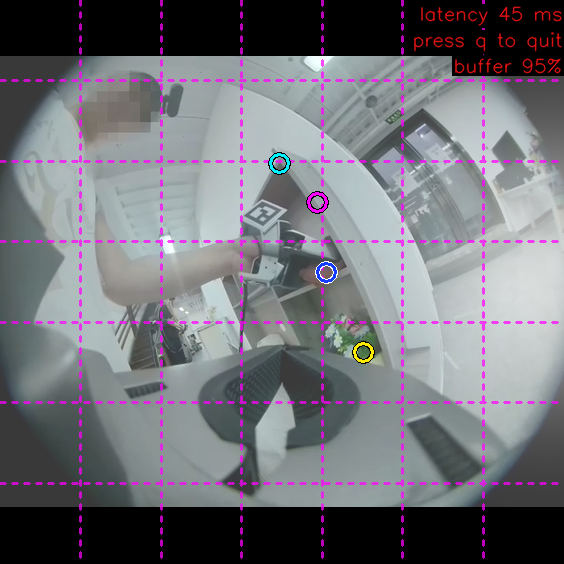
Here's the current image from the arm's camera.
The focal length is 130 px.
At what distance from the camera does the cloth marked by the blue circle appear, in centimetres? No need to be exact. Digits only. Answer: 22
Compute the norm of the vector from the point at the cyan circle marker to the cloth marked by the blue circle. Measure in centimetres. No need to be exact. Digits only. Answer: 27
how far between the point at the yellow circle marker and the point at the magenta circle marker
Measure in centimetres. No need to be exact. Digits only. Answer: 30
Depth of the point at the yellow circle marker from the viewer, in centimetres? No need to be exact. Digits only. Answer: 22
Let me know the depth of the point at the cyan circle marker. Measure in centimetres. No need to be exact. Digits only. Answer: 24
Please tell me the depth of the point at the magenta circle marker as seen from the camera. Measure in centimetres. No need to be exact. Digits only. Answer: 22
